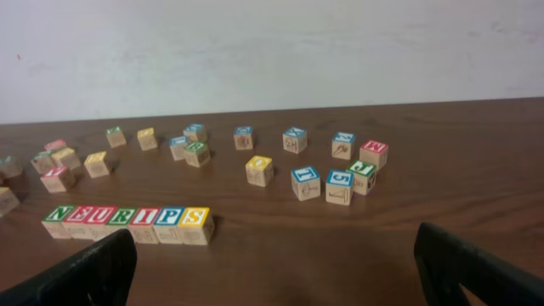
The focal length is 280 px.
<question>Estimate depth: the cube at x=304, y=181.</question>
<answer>approximately 0.348 meters</answer>
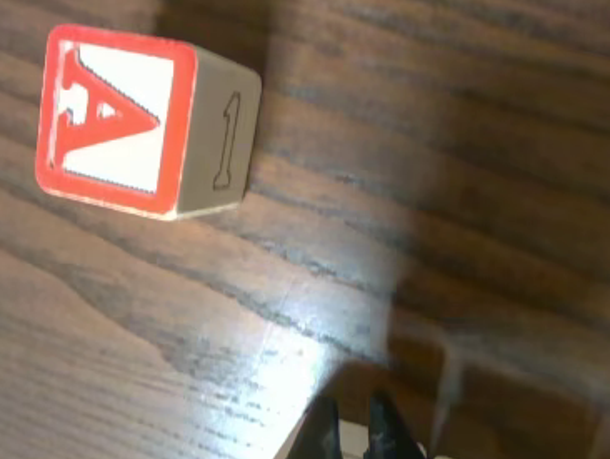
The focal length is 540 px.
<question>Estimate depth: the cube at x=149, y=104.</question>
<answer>approximately 0.091 meters</answer>
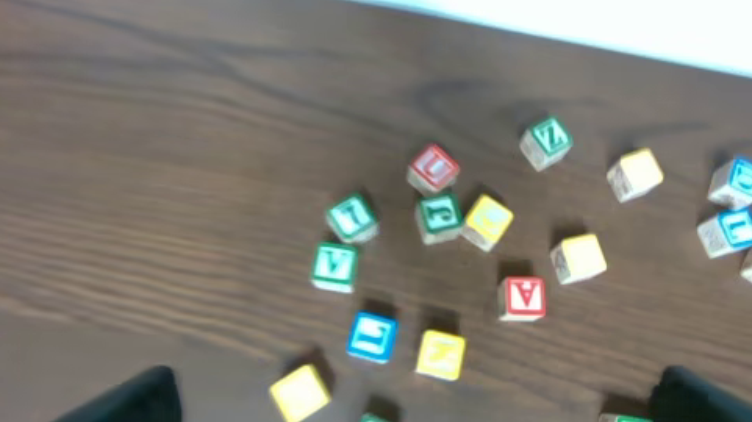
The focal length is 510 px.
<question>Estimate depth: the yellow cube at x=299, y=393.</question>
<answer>approximately 0.356 meters</answer>
